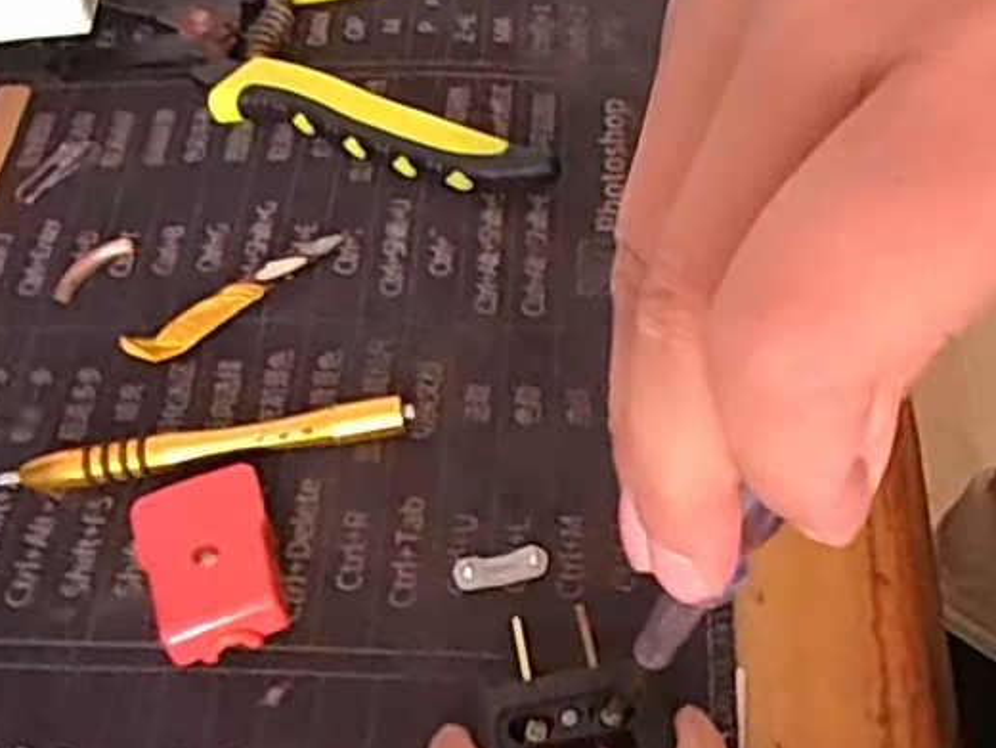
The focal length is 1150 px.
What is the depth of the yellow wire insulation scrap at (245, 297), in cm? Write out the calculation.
Opposite edges: (126, 355), (343, 242)
Actual size ≈ 6.4 cm
Apparent size = √((343 − 126)² + (355 − 242)²) = 245 px
Depth = focal length × actual size ÷ apparent size = 1150 × 6.4 ÷ 245 = 30.0 cm
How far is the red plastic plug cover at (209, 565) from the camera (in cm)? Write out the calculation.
Opposite edges: (196, 475), (247, 649)
Actual size ≈ 4.1 cm
Apparent size = √((247 − 196)² + (649 − 475)²) = 181 px
Depth = focal length × actual size ÷ apparent size = 1150 × 4.1 ÷ 181 = 26.0 cm
